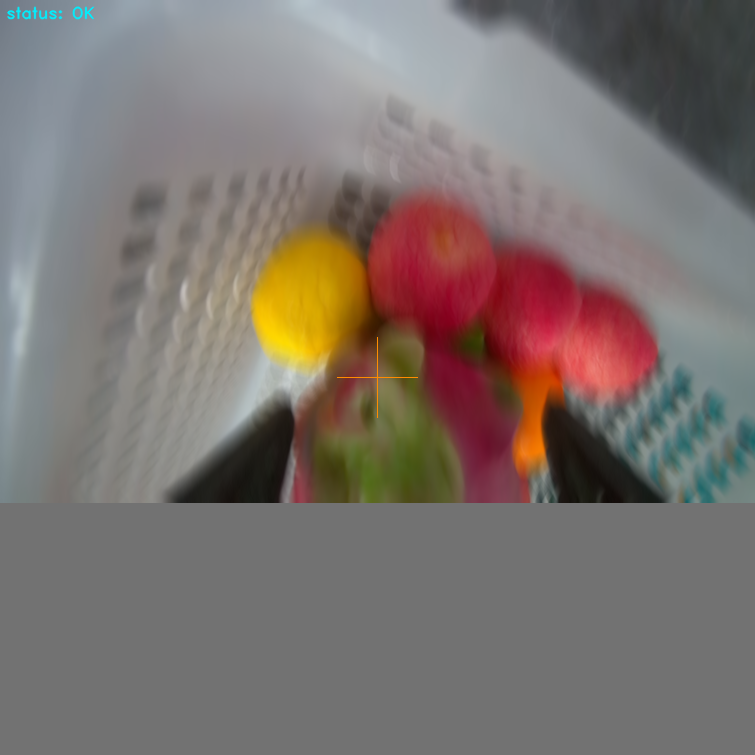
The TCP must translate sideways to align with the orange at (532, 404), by 6 cm right.
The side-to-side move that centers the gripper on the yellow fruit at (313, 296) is 4 cm left.
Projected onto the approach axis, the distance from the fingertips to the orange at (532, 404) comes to 4 cm.
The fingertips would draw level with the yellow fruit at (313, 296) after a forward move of 3 cm.
